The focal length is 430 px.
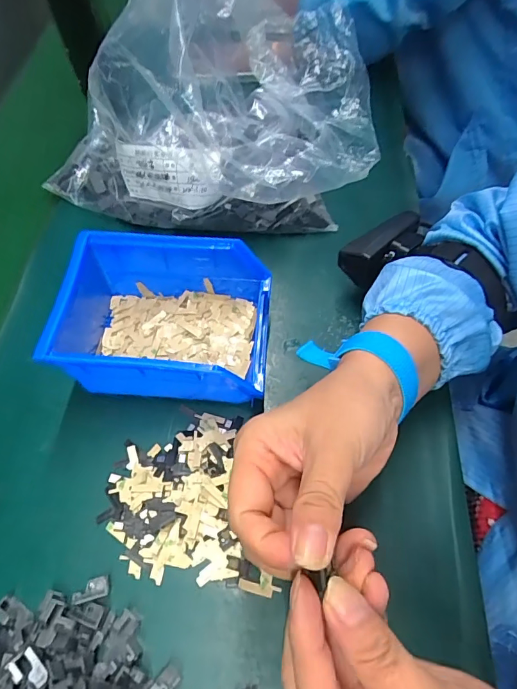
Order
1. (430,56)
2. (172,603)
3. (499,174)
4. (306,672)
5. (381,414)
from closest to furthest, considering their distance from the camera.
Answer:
(306,672), (381,414), (172,603), (430,56), (499,174)

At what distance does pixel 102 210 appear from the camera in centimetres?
42.0

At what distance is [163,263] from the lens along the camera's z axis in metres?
0.328

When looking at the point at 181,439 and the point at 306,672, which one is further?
the point at 181,439

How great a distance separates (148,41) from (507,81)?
1.688 ft

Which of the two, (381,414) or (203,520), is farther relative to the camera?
(203,520)

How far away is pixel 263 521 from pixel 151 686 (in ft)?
0.441

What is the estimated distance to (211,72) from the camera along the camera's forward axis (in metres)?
0.303

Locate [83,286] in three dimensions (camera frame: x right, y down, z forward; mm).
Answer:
(-139, -46, 344)

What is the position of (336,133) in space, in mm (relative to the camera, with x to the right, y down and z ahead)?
(67, -180, 371)

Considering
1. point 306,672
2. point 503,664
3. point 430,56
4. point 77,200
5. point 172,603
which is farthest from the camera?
point 430,56

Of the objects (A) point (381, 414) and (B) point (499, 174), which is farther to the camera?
(B) point (499, 174)

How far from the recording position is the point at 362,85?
1.282 feet

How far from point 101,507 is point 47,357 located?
10.4 centimetres

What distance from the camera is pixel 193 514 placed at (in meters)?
0.275

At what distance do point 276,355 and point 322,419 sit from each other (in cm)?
15.2

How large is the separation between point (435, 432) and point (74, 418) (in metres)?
0.260

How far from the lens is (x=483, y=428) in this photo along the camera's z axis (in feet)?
1.219

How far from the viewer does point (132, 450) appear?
303 millimetres

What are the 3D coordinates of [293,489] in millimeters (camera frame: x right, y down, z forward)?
(17, 72, 217)

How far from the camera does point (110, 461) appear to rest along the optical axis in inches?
11.86

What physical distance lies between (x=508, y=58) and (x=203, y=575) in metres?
0.690

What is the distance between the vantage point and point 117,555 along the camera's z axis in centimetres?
27.2
